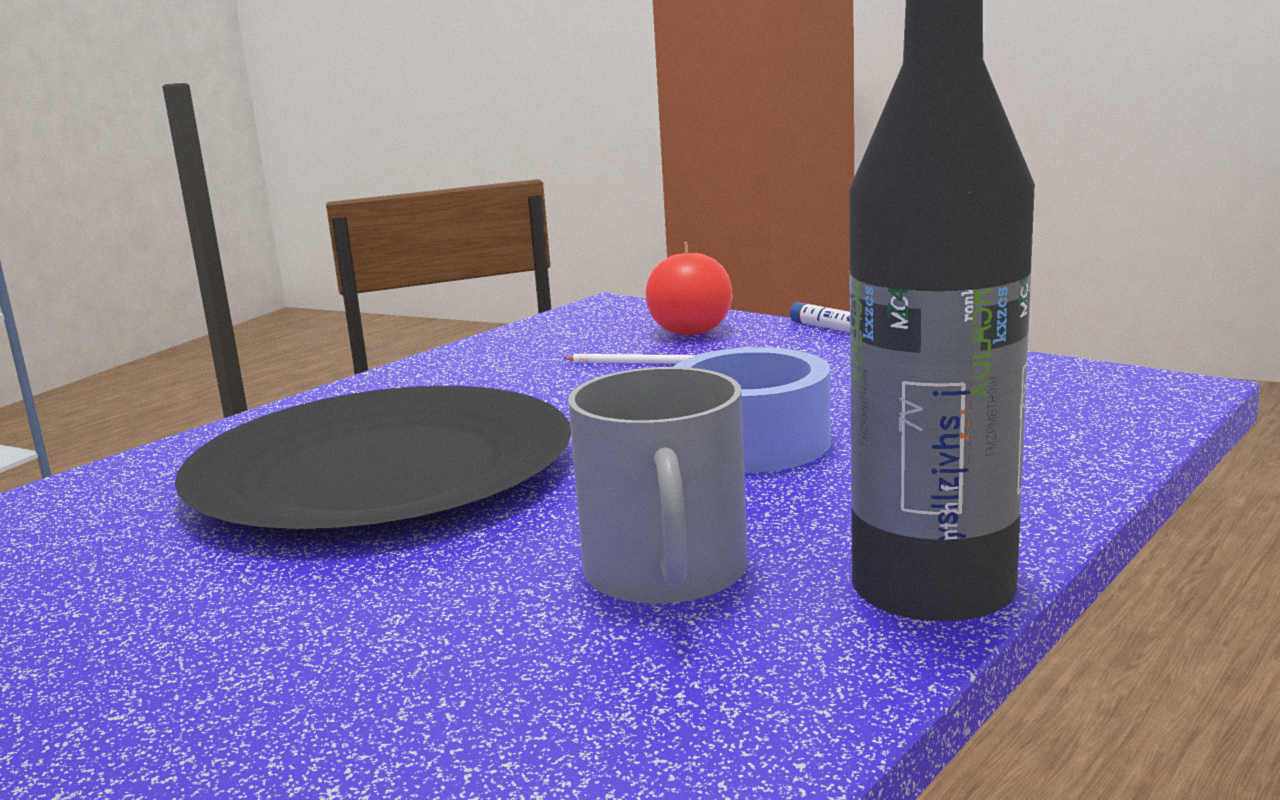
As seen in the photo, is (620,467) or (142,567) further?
(142,567)

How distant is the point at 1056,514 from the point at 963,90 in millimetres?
254

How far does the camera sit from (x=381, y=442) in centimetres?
78.0

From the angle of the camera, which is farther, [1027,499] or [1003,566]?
[1027,499]

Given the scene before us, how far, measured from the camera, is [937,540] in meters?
0.51

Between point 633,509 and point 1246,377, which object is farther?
point 1246,377

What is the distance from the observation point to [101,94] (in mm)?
4265

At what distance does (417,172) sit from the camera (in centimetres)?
463.4

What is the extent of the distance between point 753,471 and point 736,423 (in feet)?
0.50

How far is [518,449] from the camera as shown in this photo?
735mm

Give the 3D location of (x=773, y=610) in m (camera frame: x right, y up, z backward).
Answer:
(0.061, -0.097, -0.545)

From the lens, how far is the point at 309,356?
439.3 cm

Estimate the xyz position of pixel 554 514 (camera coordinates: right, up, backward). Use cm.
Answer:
(-4.8, -6.4, -66.2)

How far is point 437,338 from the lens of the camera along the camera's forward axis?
452.0 centimetres

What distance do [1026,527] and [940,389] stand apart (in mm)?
156

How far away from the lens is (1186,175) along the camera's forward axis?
3.41 metres

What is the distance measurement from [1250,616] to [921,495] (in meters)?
2.05

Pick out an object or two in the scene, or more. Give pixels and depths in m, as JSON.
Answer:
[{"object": "pen", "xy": [627, 358], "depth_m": 0.923}, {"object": "plate", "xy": [373, 457], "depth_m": 0.754}]
